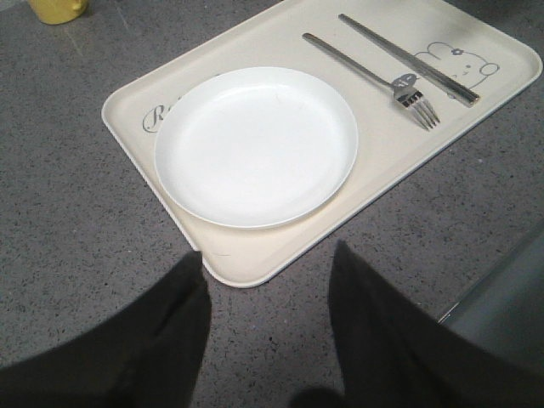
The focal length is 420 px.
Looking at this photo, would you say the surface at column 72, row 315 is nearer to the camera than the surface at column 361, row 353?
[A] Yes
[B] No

[B] No

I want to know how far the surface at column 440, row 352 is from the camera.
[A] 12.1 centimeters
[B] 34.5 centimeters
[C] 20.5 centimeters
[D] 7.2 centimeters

[D] 7.2 centimeters

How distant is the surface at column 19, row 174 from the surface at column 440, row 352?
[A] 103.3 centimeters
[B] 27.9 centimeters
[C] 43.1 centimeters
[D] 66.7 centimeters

[C] 43.1 centimeters

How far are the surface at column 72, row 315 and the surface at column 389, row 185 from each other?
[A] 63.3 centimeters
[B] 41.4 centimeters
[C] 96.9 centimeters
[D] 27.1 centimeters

[D] 27.1 centimeters

